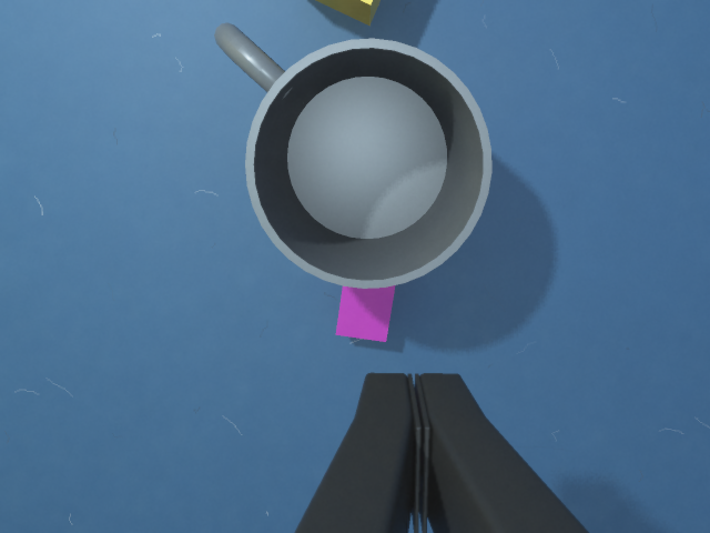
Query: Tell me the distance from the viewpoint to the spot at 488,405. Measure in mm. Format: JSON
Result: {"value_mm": 332}
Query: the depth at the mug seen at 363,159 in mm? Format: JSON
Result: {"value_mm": 302}
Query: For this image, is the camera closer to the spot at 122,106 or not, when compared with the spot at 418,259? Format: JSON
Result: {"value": false}
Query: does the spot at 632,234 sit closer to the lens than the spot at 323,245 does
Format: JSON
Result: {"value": false}
